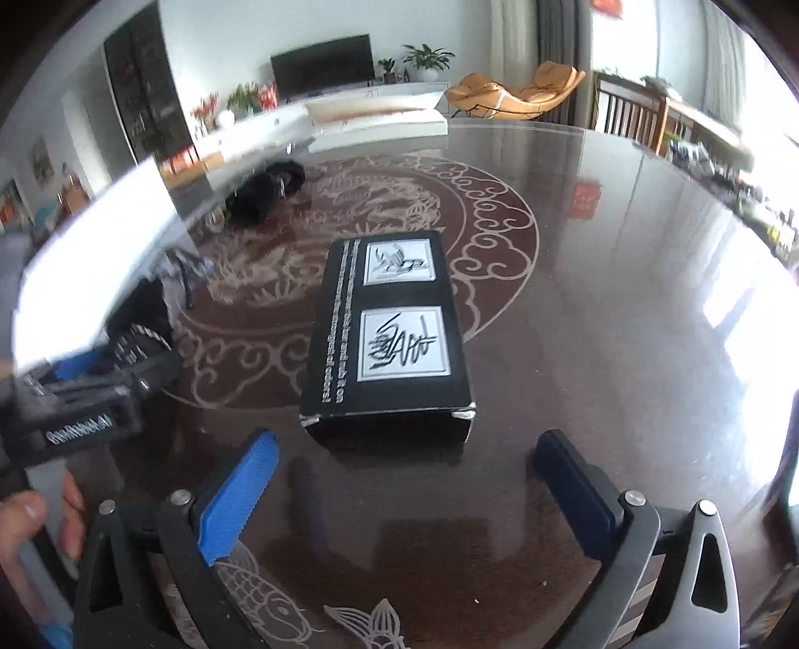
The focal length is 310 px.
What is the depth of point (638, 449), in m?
0.11
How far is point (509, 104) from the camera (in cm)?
134.8
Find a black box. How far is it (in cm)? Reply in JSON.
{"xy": [387, 384], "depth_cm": 10.1}
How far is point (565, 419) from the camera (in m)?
0.12
